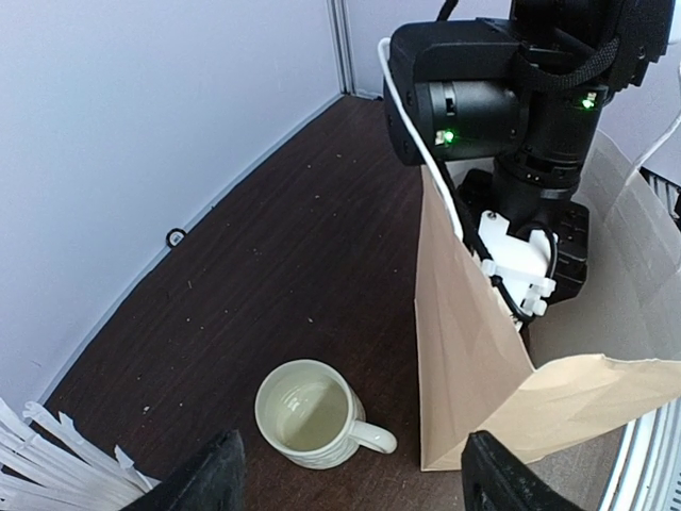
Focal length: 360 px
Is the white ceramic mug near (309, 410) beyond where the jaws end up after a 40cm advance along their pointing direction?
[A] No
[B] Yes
[A]
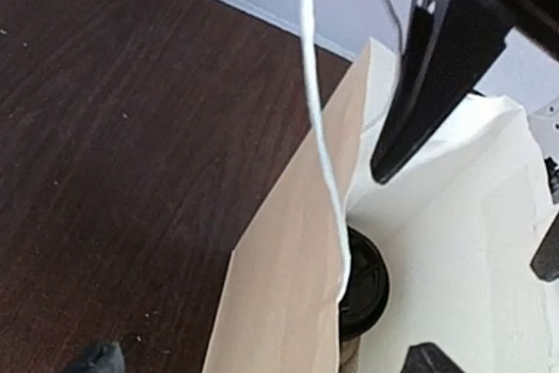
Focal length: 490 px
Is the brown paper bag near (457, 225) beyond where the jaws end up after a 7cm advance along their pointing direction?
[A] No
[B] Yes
[B]
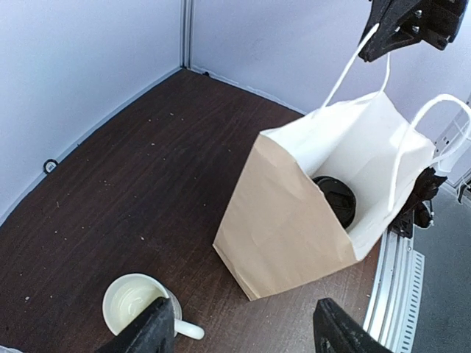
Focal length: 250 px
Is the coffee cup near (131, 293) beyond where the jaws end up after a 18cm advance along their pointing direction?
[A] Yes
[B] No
[B]
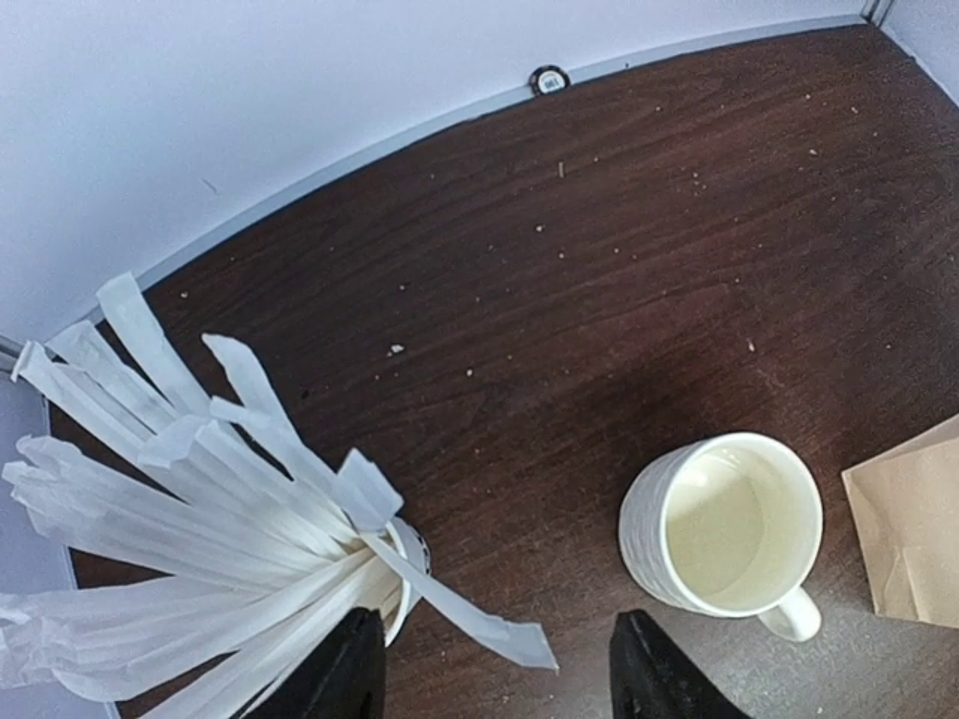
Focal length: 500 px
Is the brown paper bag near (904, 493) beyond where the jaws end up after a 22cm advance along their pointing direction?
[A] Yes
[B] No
[B]
